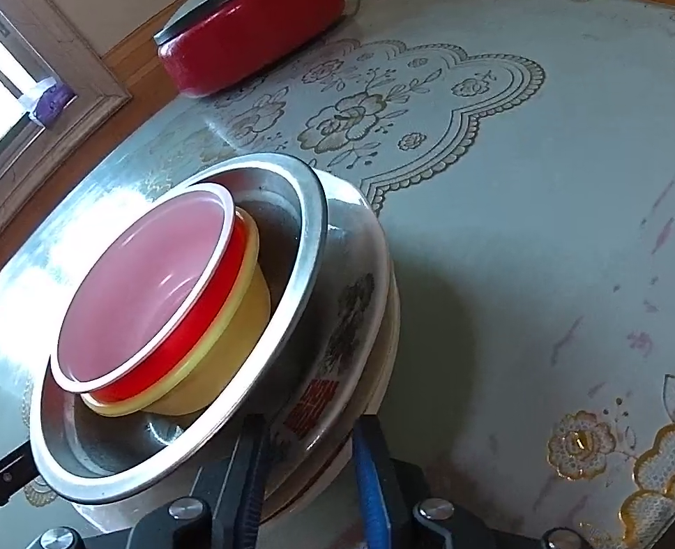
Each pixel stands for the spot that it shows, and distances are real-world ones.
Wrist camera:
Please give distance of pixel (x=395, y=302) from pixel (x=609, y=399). Roughly 8.9 cm in a straight line.
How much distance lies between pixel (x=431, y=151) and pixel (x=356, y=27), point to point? About 38.9 cm.
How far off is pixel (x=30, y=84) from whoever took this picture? 110.8 cm, roughly.
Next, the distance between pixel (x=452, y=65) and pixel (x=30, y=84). 146.9 cm
